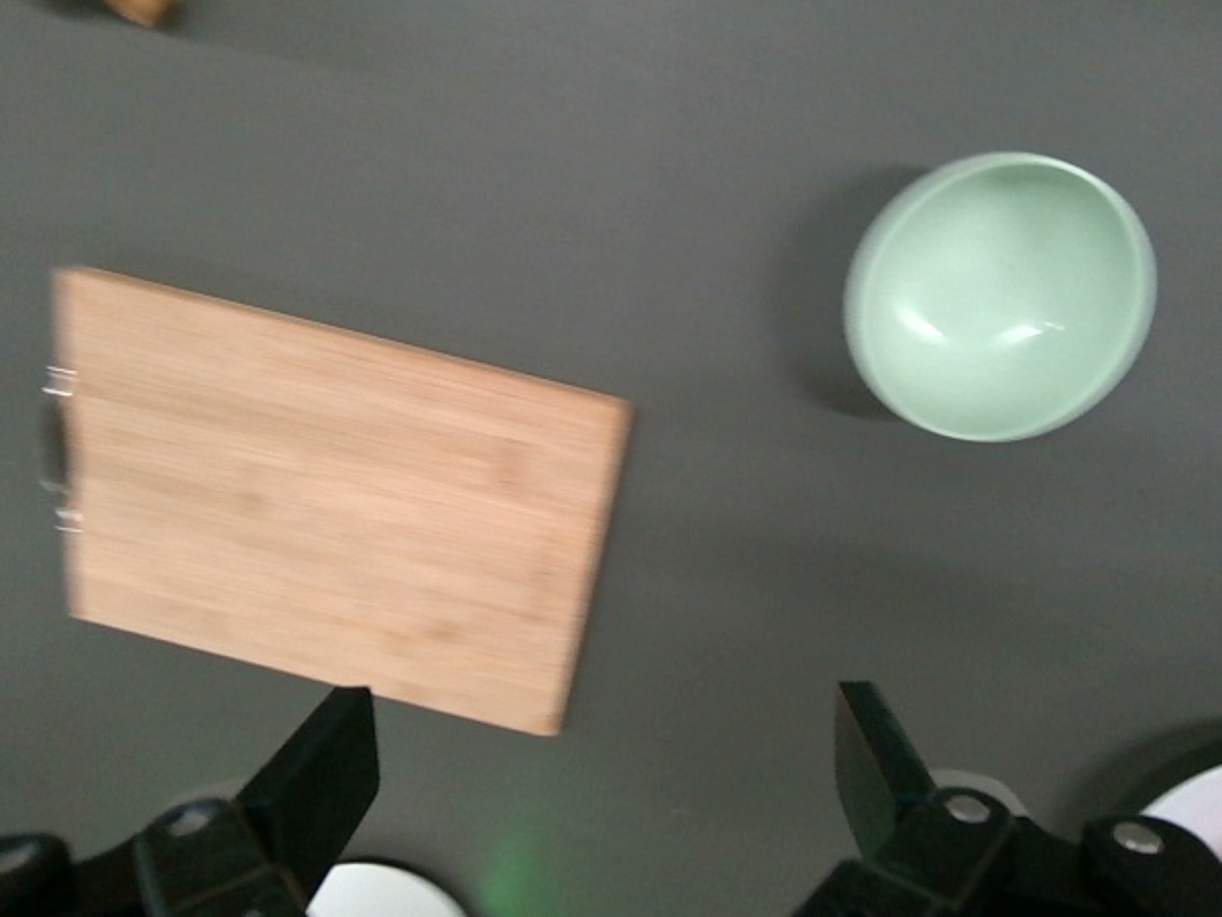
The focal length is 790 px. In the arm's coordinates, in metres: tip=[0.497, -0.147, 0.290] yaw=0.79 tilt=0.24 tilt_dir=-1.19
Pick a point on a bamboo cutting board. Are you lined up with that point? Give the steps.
Bamboo cutting board: pixel (314, 500)
Spot straight below the gripper: (690, 385)
Gap right in the image: about -0.231 m
Gap up in the image: about -0.071 m
Image right, in the arm's axes = (cos(yaw), sin(yaw)) = (cos(0.79), sin(0.79)) = (0.704, 0.710)
Image up, in the arm's axes = (-sin(yaw), cos(yaw)) = (-0.710, 0.704)
Move = gap right * image right + gap up * image up = -0.231 * (0.704, 0.710) + (-0.071) * (-0.710, 0.704) = (-0.112, -0.214) m
Goal = tip + move = (0.497, -0.147) + (-0.112, -0.214) = (0.385, -0.361) m
Length of the move = sqrt((-0.112)^2 + (-0.214)^2) = 0.242 m
Lined up (within 0.02 m)? 0.242 >= 0.02, so no
